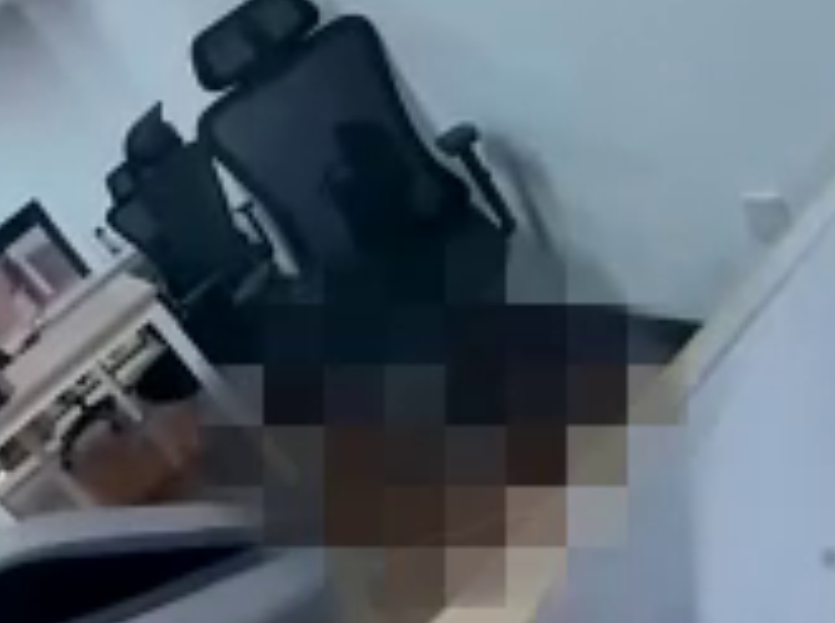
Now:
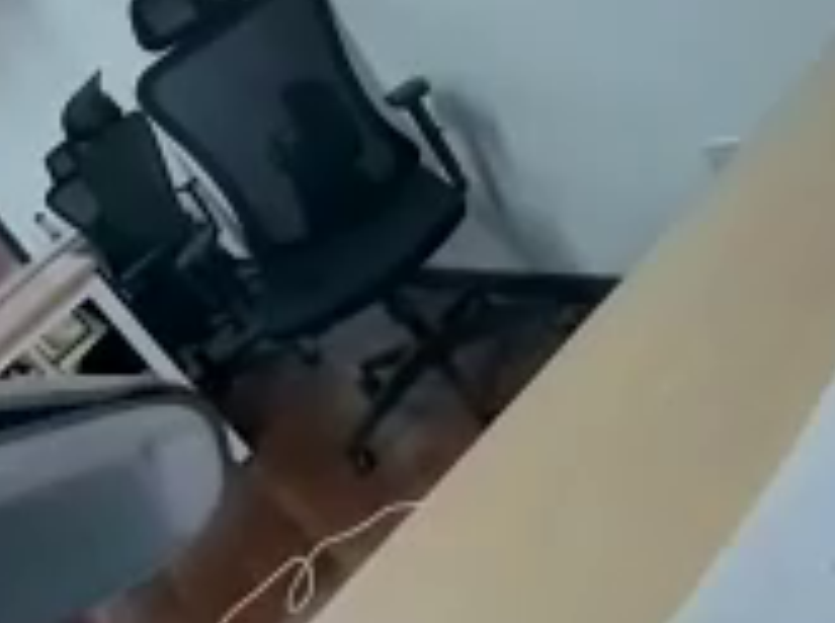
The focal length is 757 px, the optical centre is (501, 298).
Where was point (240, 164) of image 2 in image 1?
[293, 197]
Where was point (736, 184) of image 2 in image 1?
[739, 313]
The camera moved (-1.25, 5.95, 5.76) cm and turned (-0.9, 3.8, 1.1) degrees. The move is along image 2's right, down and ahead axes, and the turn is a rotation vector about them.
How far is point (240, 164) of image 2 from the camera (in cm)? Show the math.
In image 1: (293, 197)
Lens distortion: too large to triangulate
Depth ~ 184.1 cm
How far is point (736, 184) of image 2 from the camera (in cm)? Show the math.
In image 1: (739, 313)
Lens distortion: small
Without the rotation = (739, 313) rotated by (0.9, -3.8, -1.1) degrees = (685, 297)
Disparity in y = 297 - 184 = 113 px
Pixels from centre = 297 - 298 = -1 px
Depth = (focal length * move down - pixels from centre * move ahead) / disparity = (757 * 5.95 - (-1) * 5.76) / 113 = (4504.15 - (-5.76)) / 113 = 4509.91 / 113 = 39.9 cm
